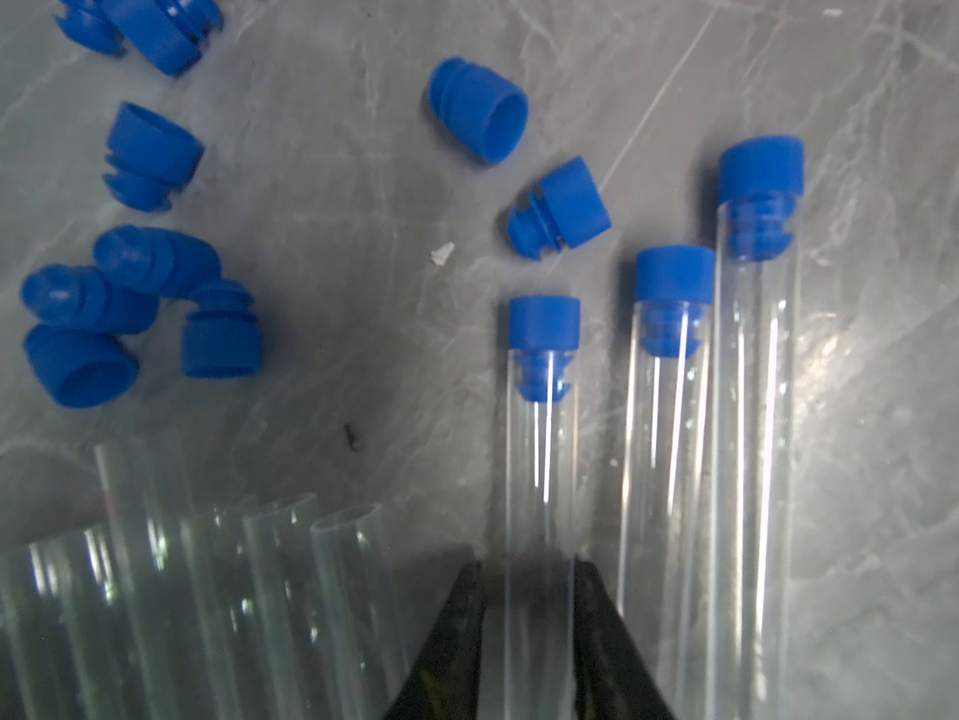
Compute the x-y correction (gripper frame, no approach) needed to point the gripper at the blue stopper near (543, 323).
Right 0.1 centimetres, then up 5.3 centimetres.
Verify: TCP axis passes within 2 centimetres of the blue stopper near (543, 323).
No.
